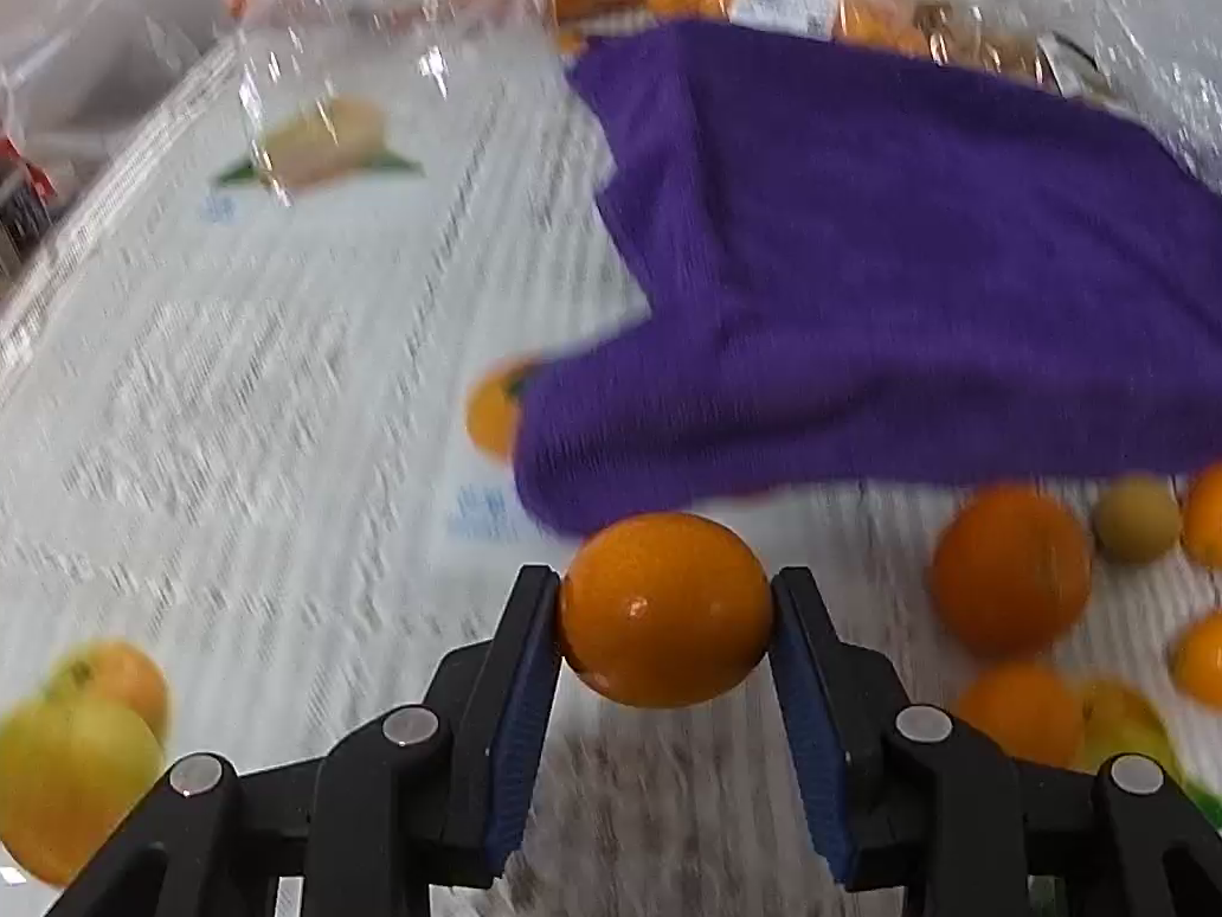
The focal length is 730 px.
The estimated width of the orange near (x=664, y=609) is 32 millimetres.
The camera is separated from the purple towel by 246 millimetres.
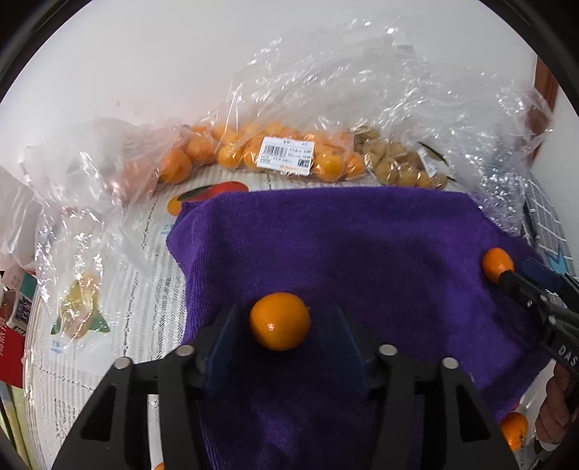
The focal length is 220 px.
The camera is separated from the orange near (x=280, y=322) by 111 millimetres.
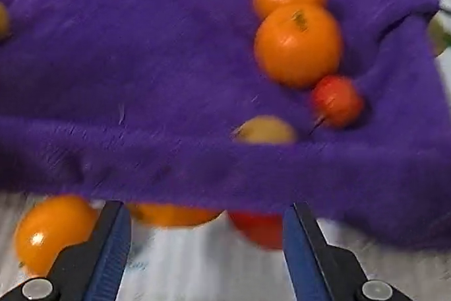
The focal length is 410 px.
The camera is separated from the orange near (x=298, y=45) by 179 millimetres.
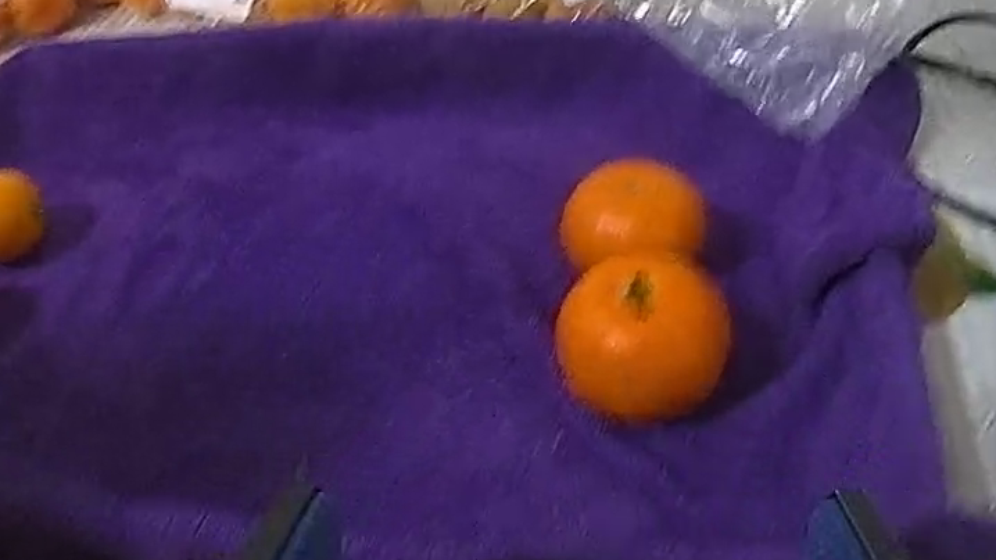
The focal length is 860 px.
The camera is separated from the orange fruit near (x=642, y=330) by 196 millimetres.
